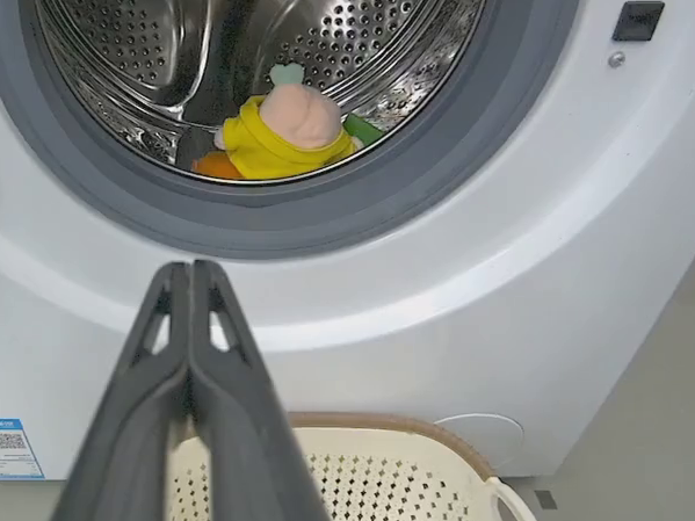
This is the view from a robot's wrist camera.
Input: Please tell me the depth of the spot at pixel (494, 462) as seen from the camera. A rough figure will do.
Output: Around 0.62 m
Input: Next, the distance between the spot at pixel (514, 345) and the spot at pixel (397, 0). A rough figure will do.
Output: Around 0.44 m
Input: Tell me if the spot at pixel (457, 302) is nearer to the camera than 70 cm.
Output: Yes
